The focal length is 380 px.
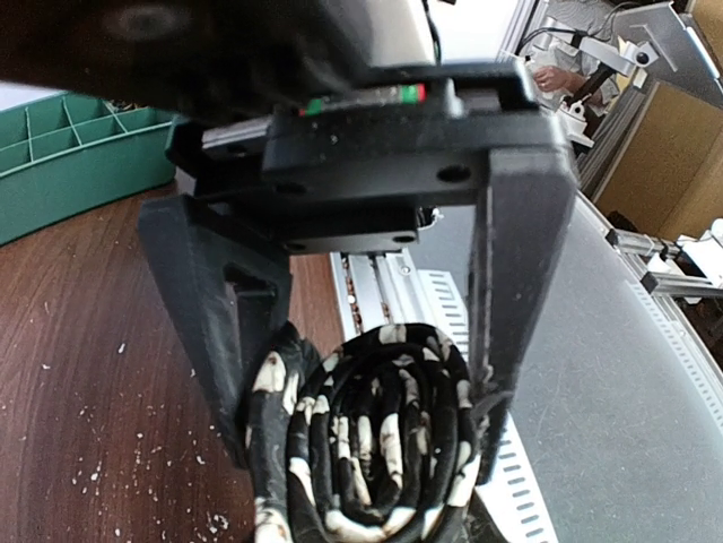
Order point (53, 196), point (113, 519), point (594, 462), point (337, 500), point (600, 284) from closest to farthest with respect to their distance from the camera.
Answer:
point (337, 500) < point (113, 519) < point (594, 462) < point (53, 196) < point (600, 284)

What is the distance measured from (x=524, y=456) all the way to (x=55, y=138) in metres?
0.604

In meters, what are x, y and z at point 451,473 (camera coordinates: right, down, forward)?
(0.016, 0.039, 0.069)

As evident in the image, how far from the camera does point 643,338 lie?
0.415 meters

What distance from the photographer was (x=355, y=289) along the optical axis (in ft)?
1.177

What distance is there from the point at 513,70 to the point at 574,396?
33.5cm

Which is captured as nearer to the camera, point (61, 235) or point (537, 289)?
point (537, 289)

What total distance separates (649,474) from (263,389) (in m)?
0.381

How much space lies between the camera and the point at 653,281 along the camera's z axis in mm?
497

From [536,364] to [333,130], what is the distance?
32.8 cm

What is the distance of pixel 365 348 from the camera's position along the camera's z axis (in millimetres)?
103

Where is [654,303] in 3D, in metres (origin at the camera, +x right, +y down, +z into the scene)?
(0.446, 0.034, 0.486)

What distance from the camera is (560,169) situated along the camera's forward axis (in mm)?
65

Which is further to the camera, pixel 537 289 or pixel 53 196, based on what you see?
pixel 53 196

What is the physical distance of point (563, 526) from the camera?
223 millimetres

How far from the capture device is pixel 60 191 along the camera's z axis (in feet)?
0.973

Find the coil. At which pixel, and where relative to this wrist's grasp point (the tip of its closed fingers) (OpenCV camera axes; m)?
(379, 436), offset (0.001, -0.016, -0.008)

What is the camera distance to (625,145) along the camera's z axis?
91.18 inches
